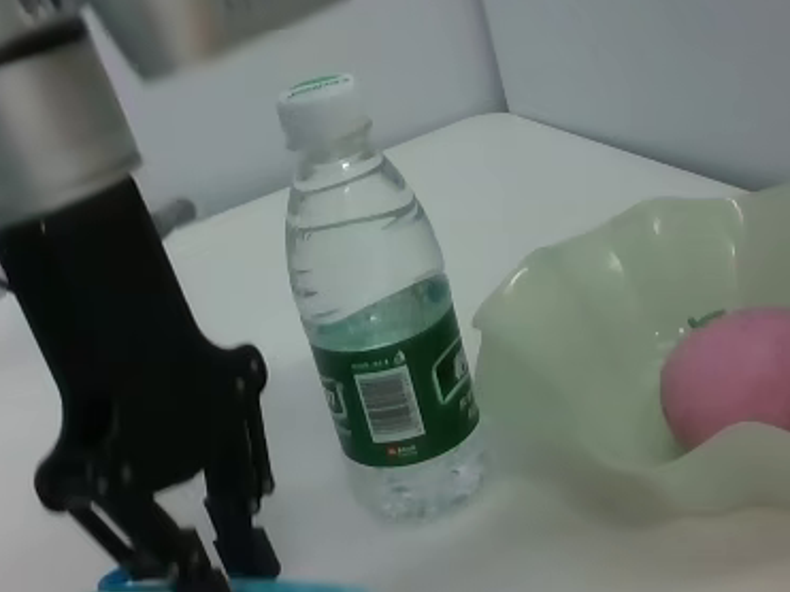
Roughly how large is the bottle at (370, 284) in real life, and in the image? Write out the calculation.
Physical size ≈ 18.0 cm
Endpoints: (319, 80), (428, 516)
Size in pixels = sqrt((428 - 319)^2 + (516 - 80)^2) = 449 px
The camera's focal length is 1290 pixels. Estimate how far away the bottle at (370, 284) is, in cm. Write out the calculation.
Distance from the camera = focal length * physical size / size in pixels = 1290 * 18.0 / 449 = 51.7 cm
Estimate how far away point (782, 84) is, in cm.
69.2
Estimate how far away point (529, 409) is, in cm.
49.9
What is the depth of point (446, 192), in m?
0.860
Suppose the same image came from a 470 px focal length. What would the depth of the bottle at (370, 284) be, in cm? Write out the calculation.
Distance from the camera = focal length * physical size / size in pixels = 470 * 18.0 / 449 = 18.8 cm
